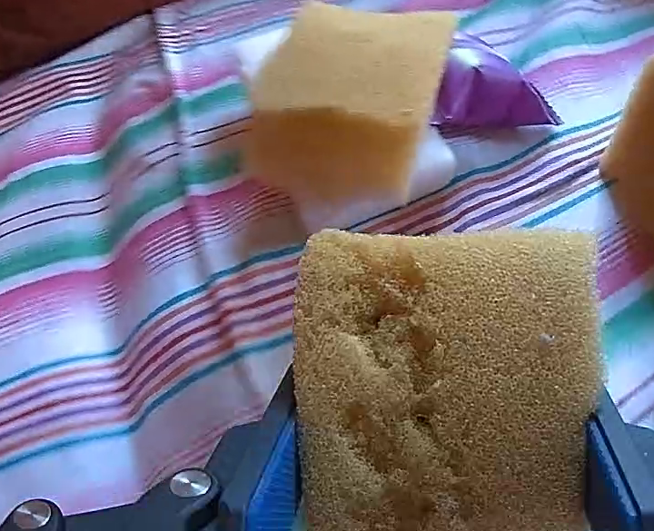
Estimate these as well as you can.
Input: At what distance from the camera does the spot at pixel (116, 515) appear, in mm?
Output: 81 mm
Input: Range to the spot at pixel (550, 258), in mm?
Output: 102 mm
Input: The spot at pixel (639, 6) is how far from the camera, in mm?
Output: 268 mm
Input: How do the spot at pixel (452, 156) and the spot at pixel (412, 307) compare, which is closer to the camera?
Output: The spot at pixel (412, 307)
Input: If you stretched a string from the spot at pixel (452, 156) straight to the spot at pixel (9, 479), how long would it be, in mm?
Output: 194 mm
Input: the depth at the spot at pixel (242, 309), in mm?
Output: 179 mm
Input: What's the depth to the spot at pixel (9, 479), in mm?
Output: 159 mm
Input: Give me the direct distance from the spot at pixel (639, 6) to the spot at pixel (550, 258). [mm]
Output: 264 mm
